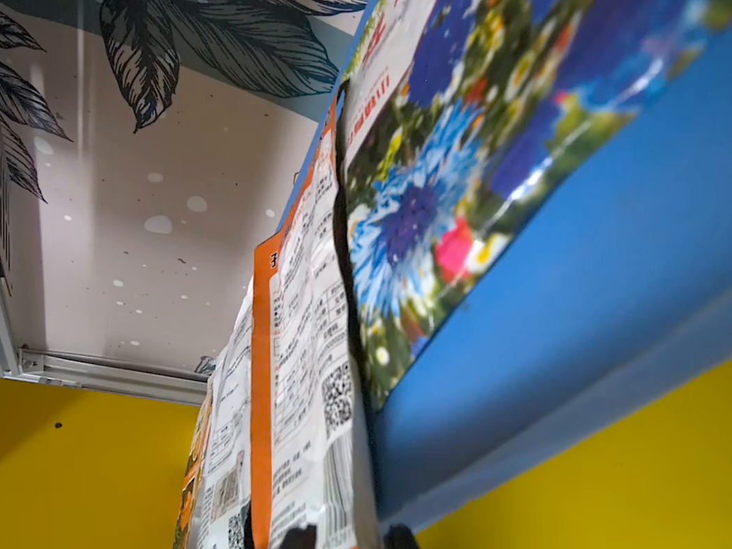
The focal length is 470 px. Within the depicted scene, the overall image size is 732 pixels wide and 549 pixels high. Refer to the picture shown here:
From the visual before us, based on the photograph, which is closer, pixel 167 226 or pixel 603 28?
pixel 603 28

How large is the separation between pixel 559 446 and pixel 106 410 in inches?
18.46

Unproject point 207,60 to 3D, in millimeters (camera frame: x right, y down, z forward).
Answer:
(-139, -173, 400)

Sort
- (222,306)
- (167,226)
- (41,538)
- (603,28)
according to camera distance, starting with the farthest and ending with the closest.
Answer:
(222,306)
(167,226)
(41,538)
(603,28)

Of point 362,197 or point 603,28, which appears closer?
point 603,28

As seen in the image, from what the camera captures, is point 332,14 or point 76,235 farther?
point 76,235

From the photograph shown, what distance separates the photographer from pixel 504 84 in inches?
3.35

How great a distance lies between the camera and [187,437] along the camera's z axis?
45.5cm

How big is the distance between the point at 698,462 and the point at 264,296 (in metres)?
0.18

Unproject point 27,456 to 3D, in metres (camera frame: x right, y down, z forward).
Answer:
(-0.295, 0.148, 0.387)

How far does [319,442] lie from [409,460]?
35mm

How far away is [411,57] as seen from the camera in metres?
0.13

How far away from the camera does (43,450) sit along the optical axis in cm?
39.5

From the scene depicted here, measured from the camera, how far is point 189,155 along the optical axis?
470 millimetres

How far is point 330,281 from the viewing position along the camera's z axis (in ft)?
0.49

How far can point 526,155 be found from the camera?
0.07 metres

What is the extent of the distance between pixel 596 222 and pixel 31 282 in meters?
0.72

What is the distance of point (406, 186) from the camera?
4.48 inches

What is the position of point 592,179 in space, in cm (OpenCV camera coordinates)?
(3.0, -1.2, 6.4)

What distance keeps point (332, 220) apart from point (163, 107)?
1.142ft

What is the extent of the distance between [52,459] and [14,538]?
6.0 centimetres

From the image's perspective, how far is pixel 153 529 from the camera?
1.306ft

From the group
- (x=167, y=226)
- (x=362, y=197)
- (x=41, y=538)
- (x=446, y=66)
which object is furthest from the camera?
(x=167, y=226)
